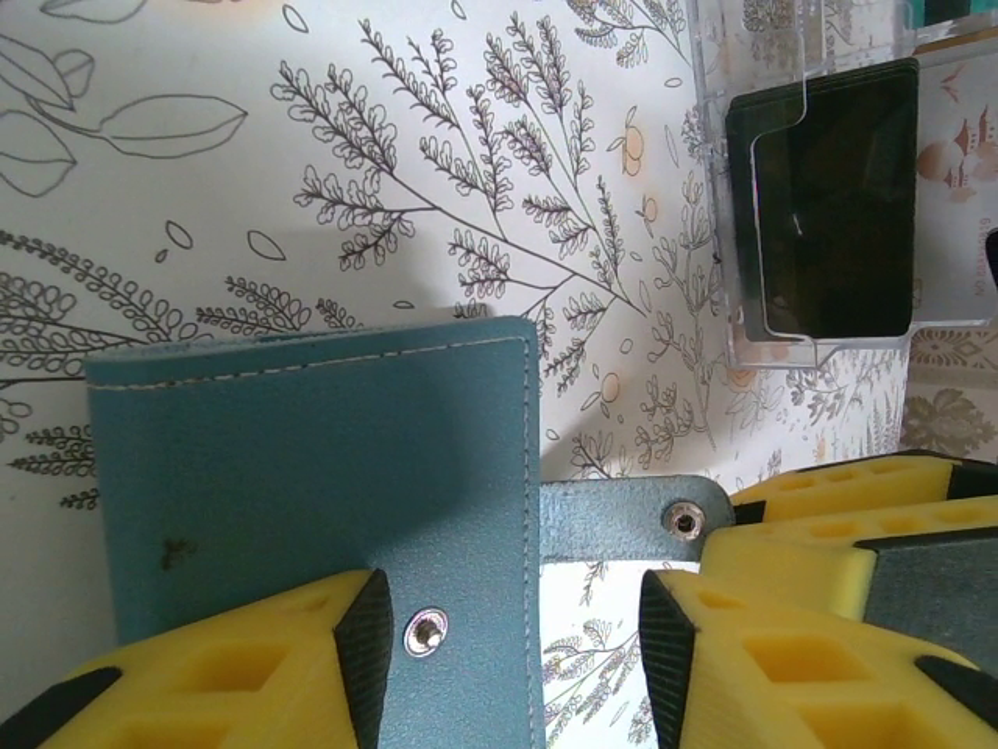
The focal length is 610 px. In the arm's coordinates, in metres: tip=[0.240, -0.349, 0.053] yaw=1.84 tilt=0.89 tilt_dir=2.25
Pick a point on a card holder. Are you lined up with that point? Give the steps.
Card holder: at (297, 468)
Going straight down, the gripper lands at: (435, 564)
Gap right in the image ≈ -0.024 m
Gap up in the image ≈ 0.022 m
Image right, in the arm's axes = (cos(yaw), sin(yaw)) = (cos(1.84), sin(1.84)) = (-0.266, 0.964)
Image up, in the arm's axes = (-sin(yaw), cos(yaw)) = (-0.964, -0.266)
Move = gap right * image right + gap up * image up = -0.024 * (-0.266, 0.964) + 0.022 * (-0.964, -0.266) = (-0.015, -0.029) m
Goal = tip + move = (0.240, -0.349) + (-0.015, -0.029) = (0.225, -0.378) m
Distance to move = sqrt((-0.015)^2 + (-0.029)^2) = 0.033 m
Lined up (within 0.02 m)? 0.033 >= 0.02, so no
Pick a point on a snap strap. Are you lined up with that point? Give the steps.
Snap strap: at (624, 520)
Going straight down, the gripper lands at: (435, 564)
Gap right in the image ≈ 0.057 m
Gap up in the image ≈ -0.007 m (measured parallel to the ground, though from here the point appears above the landing spot)
Image right, in the arm's axes = (cos(yaw), sin(yaw)) = (cos(1.84), sin(1.84)) = (-0.266, 0.964)
Image up, in the arm's axes = (-sin(yaw), cos(yaw)) = (-0.964, -0.266)
Move = gap right * image right + gap up * image up = 0.057 * (-0.266, 0.964) + (-0.007) * (-0.964, -0.266) = (-0.008, 0.057) m
Goal = tip + move = (0.240, -0.349) + (-0.008, 0.057) = (0.232, -0.292) m
Distance to move = sqrt((-0.008)^2 + 0.057^2) = 0.058 m
Lined up (within 0.02 m)? 0.058 >= 0.02, so no
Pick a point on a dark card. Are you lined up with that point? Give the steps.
Dark card: at (827, 203)
Going straight down, the gripper lands at: (435, 564)
Gap right in the image ≈ 0.156 m
Gap up in the image ≈ 0.074 m
Image right, in the arm's axes = (cos(yaw), sin(yaw)) = (cos(1.84), sin(1.84)) = (-0.266, 0.964)
Image up, in the arm's axes = (-sin(yaw), cos(yaw)) = (-0.964, -0.266)
Move = gap right * image right + gap up * image up = 0.156 * (-0.266, 0.964) + 0.074 * (-0.964, -0.266) = (-0.113, 0.131) m
Goal = tip + move = (0.240, -0.349) + (-0.113, 0.131) = (0.127, -0.218) m
Distance to move = sqrt((-0.113)^2 + 0.131^2) = 0.173 m
Lined up (within 0.02 m)? 0.173 >= 0.02, so no
